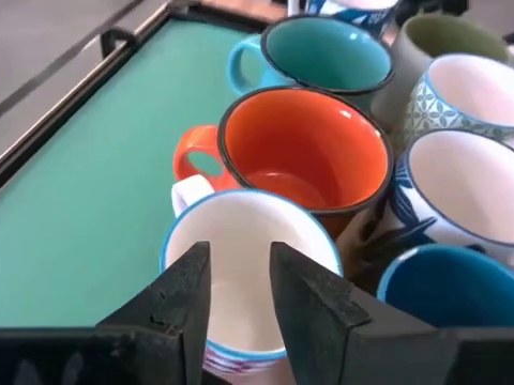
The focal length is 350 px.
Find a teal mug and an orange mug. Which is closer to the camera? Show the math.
Teal mug: pixel (317, 52), depth: about 33.6 cm
Orange mug: pixel (298, 148), depth: about 28.7 cm
Depths: 28.7 < 33.6
Closer: orange mug
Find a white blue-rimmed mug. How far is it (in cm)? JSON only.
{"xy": [241, 219], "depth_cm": 18.3}
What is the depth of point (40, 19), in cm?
214.9
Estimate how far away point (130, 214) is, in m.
0.458
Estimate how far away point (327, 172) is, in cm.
28.3
